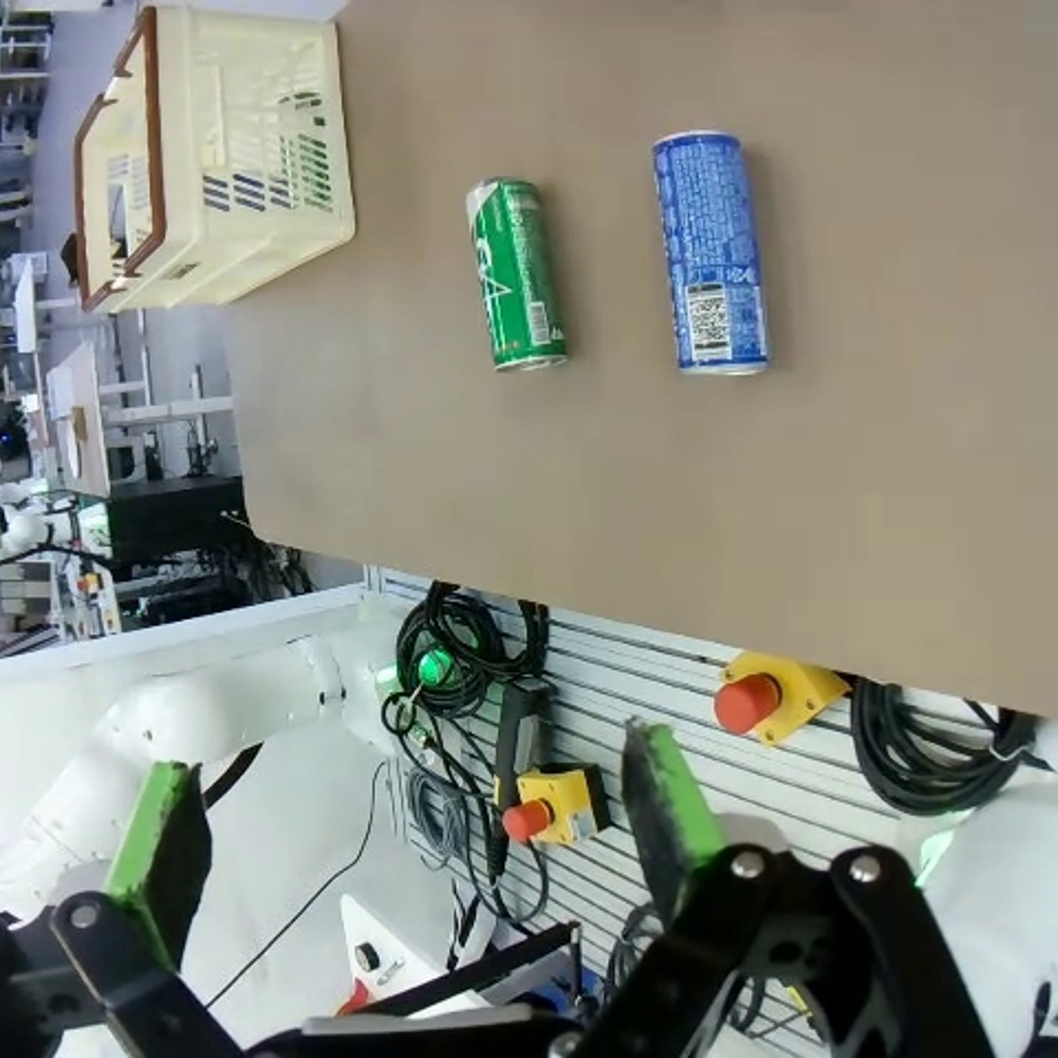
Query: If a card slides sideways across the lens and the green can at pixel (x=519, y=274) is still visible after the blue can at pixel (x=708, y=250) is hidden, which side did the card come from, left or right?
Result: right
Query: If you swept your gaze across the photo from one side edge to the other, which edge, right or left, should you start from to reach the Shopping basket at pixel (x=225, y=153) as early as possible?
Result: left
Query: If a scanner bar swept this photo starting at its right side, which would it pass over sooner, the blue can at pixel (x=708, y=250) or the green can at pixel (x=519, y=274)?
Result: the blue can
